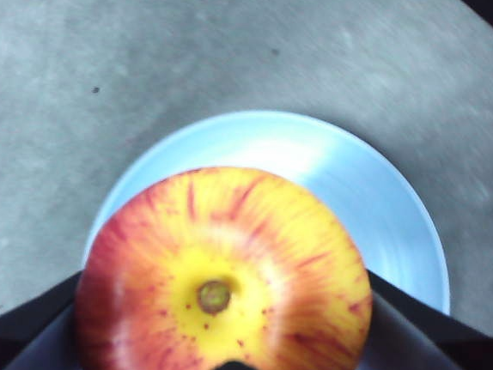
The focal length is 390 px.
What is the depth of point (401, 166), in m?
0.23
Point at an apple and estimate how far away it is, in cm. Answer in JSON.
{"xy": [224, 264], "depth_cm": 8.6}
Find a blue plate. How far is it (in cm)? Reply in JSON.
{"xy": [301, 148], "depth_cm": 22.9}
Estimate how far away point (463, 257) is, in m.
0.22
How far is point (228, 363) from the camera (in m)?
0.07
